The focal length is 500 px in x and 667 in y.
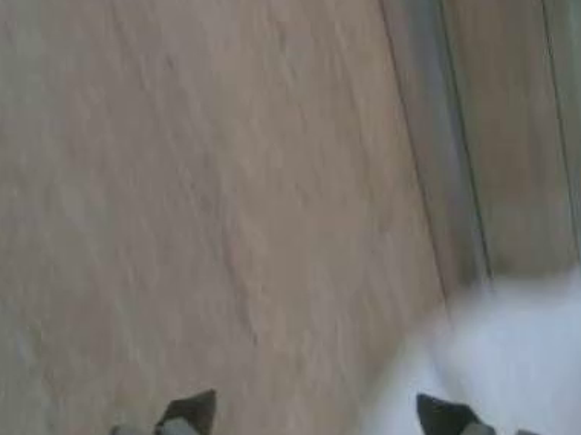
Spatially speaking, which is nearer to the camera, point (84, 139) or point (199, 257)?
point (84, 139)

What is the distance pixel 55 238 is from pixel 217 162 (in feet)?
0.32

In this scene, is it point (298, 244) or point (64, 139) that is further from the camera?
point (298, 244)

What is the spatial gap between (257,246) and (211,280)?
3.9 centimetres

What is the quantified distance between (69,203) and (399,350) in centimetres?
30.6

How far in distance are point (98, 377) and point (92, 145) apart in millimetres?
80

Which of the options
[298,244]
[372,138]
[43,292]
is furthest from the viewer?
[372,138]

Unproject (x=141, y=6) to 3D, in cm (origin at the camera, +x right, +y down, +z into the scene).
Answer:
(-7.4, -7.8, 25.0)

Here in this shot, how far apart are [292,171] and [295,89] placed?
42 millimetres

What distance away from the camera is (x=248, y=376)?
0.30 meters

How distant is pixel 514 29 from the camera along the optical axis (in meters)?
0.43

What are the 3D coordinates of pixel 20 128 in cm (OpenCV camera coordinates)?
(-11.1, -2.7, 20.5)

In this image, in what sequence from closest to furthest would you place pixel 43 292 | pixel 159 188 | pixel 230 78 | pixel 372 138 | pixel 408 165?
pixel 43 292, pixel 159 188, pixel 230 78, pixel 372 138, pixel 408 165

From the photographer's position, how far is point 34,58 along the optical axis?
0.21 metres

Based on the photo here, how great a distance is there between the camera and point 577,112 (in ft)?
1.39

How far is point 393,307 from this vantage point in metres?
0.43

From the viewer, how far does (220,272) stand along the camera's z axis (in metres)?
0.28

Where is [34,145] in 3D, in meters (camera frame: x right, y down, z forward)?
(-0.107, -0.022, 0.209)

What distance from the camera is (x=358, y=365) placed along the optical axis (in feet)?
1.27

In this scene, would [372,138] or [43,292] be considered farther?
[372,138]

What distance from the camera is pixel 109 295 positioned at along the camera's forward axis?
9.11 inches

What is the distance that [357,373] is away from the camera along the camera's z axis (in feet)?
1.27

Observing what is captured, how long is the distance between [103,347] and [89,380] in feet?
0.04
